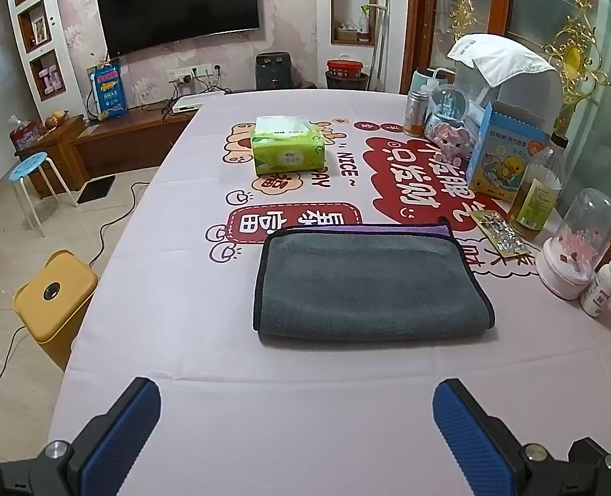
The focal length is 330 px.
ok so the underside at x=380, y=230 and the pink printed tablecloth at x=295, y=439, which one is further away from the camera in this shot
Looks like the underside.

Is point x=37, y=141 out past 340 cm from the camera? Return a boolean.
False

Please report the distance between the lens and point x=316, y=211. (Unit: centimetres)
Somewhere near 53.4 cm.

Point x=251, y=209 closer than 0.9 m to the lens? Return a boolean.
True

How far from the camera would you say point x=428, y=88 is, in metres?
0.727 m, roughly.

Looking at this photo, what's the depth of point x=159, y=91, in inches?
Estimated at 82.2 in.

